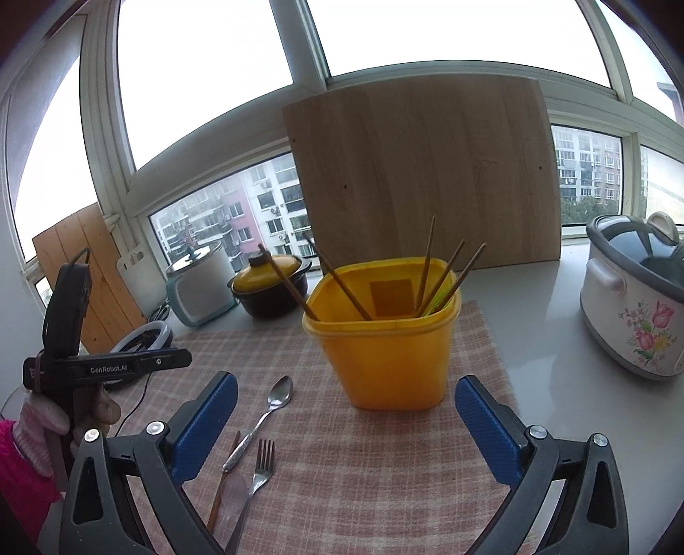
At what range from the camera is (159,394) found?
1.277 ft

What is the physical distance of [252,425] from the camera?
12.09 inches

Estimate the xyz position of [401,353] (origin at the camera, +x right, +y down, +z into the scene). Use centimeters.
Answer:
(4.8, 4.8, 21.5)

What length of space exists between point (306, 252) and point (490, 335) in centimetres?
52.4

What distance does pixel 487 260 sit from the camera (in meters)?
0.49

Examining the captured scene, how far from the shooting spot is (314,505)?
0.20 meters

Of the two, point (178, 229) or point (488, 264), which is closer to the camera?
point (488, 264)

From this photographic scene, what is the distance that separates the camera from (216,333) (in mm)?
532

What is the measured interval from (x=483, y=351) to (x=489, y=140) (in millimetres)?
392

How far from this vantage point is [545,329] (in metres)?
0.31

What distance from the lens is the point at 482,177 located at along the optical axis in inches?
16.52

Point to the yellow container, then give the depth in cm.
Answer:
[385, 359], 22.3 cm

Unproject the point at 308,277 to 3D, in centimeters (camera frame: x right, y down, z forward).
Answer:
(-8.9, -4.9, 65.6)

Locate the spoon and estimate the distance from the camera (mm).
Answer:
[280,393], 337 mm

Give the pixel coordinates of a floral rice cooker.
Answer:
[633,308]

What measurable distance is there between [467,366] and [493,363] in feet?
0.12

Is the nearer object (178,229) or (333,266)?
(333,266)

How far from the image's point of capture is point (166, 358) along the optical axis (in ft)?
0.66

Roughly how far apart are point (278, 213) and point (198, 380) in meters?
0.46

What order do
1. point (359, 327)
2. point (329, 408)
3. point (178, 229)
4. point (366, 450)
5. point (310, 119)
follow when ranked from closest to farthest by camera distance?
1. point (359, 327)
2. point (366, 450)
3. point (329, 408)
4. point (310, 119)
5. point (178, 229)
